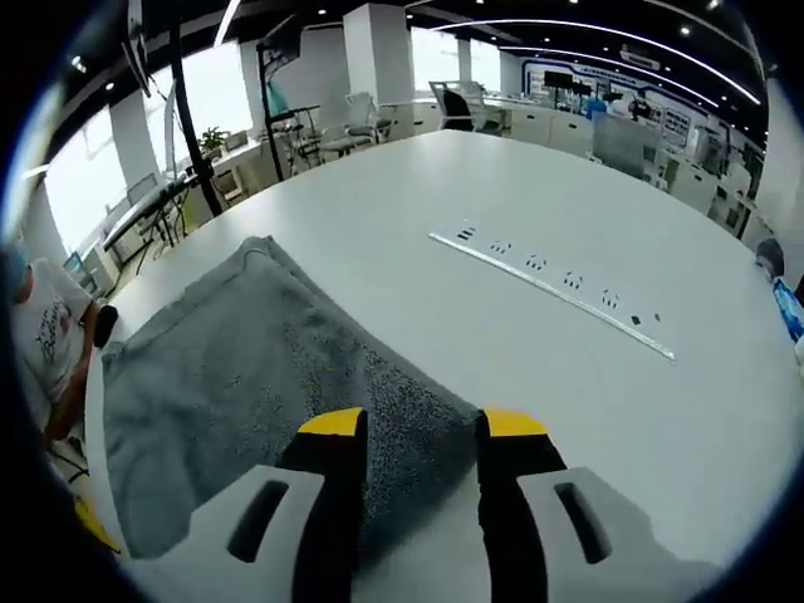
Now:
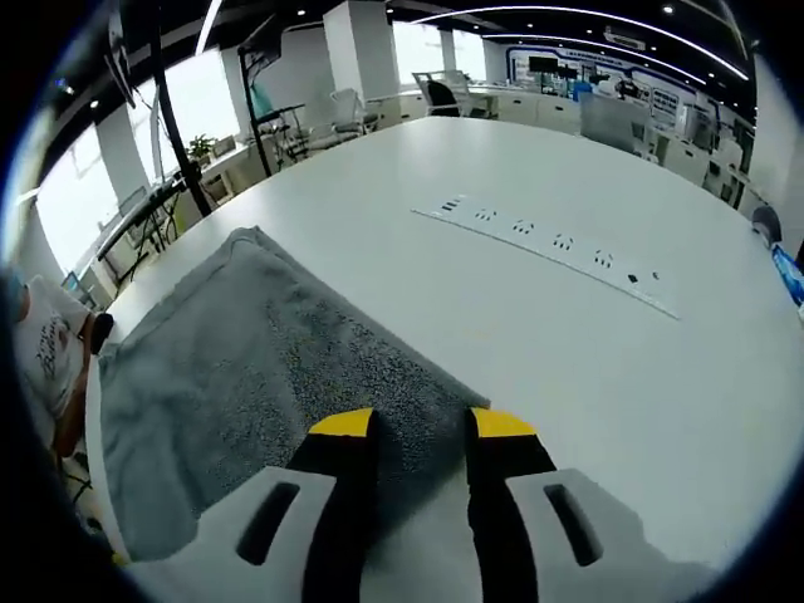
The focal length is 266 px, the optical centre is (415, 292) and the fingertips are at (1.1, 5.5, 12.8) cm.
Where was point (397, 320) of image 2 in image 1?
[409, 347]
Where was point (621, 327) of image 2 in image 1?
[620, 368]
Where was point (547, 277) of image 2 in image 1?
[554, 315]
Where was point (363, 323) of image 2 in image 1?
[377, 350]
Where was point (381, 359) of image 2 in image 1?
[392, 387]
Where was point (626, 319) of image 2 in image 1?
[625, 361]
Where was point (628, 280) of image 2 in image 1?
[631, 322]
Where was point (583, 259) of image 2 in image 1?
[591, 299]
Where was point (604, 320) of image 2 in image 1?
[605, 362]
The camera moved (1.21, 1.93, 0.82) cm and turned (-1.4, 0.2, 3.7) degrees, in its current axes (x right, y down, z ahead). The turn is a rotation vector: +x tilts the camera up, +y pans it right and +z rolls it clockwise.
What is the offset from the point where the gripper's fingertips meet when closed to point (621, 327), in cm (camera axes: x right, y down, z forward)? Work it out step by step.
In image 1: (620, 368)
Lens distortion: too large to triangulate
Depth: about 14.6 cm
Right of the camera: about 14.6 cm
Down from the camera: about 2.5 cm
Offset = (right, down, depth) - fingertips = (14.6, 2.5, 14.6) - (1.1, 5.5, 12.8) = (13.5, -3.0, 1.8) cm
Between the fingers? no
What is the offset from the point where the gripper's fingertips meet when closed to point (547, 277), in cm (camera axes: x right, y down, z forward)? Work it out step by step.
In image 1: (554, 315)
Lens distortion: too large to triangulate
Depth: about 18.9 cm
Right of the camera: about 10.2 cm
Down from the camera: about -1.2 cm
Offset = (right, down, depth) - fingertips = (10.2, -1.2, 18.9) - (1.1, 5.5, 12.8) = (9.1, -6.7, 6.1) cm
Between the fingers? no
